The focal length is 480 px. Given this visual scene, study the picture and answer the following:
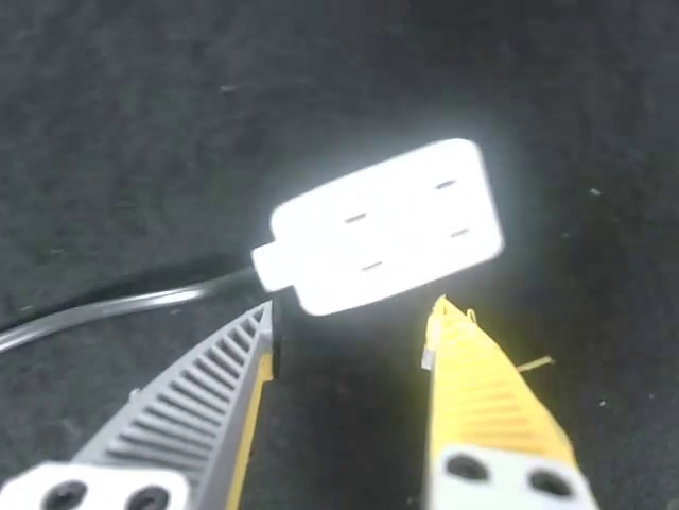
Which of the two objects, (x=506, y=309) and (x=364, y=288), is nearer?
(x=364, y=288)

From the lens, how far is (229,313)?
140 millimetres

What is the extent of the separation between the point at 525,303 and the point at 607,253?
29 millimetres

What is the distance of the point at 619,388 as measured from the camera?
0.155 meters

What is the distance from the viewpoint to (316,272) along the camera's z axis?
0.397ft

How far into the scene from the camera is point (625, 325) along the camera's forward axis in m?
0.153

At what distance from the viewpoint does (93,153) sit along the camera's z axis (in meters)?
0.130

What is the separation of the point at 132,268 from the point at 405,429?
0.095 meters

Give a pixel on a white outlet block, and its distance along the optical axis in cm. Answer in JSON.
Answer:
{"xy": [382, 227], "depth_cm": 12.0}

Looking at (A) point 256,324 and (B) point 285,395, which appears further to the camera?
(B) point 285,395

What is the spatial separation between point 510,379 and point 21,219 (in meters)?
0.127

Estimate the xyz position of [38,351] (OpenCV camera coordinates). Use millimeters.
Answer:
(-80, 29, 135)

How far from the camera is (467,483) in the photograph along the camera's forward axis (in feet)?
0.240

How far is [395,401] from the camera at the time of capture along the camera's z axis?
0.149 meters

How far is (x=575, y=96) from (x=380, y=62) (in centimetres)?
5.9

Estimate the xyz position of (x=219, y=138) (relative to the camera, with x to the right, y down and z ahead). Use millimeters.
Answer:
(-30, -30, 133)

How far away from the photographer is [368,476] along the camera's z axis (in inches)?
5.99

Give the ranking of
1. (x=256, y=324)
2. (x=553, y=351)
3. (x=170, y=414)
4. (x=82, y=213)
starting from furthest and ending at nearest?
1. (x=553, y=351)
2. (x=82, y=213)
3. (x=256, y=324)
4. (x=170, y=414)
